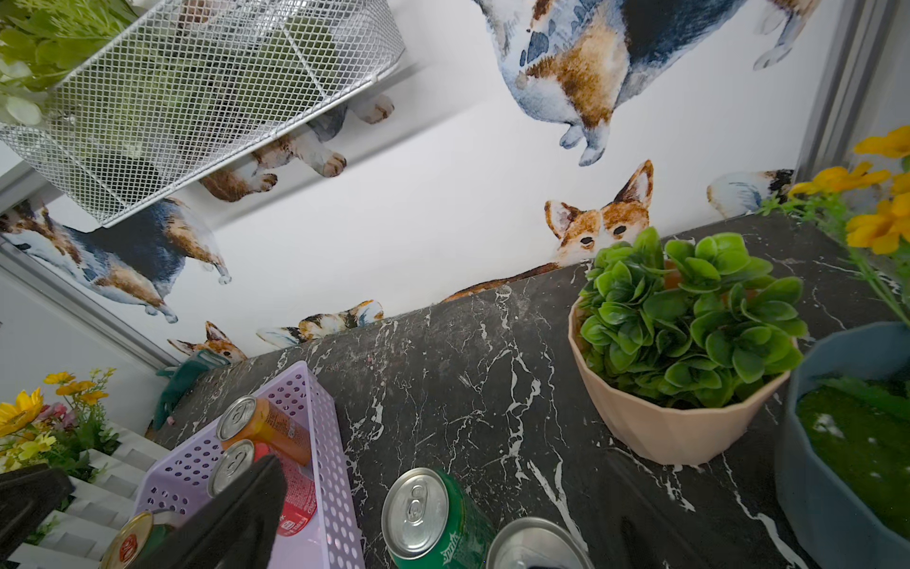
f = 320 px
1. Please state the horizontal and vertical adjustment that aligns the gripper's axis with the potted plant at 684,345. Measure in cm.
Right by 15.6 centimeters / down by 3.5 centimeters.
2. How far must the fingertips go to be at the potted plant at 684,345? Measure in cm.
19.3 centimeters.
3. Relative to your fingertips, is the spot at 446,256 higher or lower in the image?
Higher.
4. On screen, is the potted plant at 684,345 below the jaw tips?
No.
